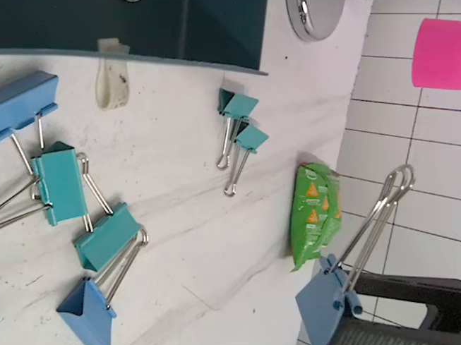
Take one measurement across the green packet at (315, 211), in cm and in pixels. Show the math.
True size ≈ 13.4 cm
Endpoints: (315, 163), (315, 258)
Size in the image = 258 − 163 = 95 px
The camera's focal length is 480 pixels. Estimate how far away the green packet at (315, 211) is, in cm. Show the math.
Depth = focal length × true size / size in the image = 480 × 13.4 / 95 = 67.7 cm
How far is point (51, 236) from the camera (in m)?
0.35
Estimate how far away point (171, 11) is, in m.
0.30
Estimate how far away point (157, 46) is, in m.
0.29
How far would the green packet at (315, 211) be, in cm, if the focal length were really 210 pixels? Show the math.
Depth = focal length × true size / size in the image = 210 × 13.4 / 95 = 29.6 cm
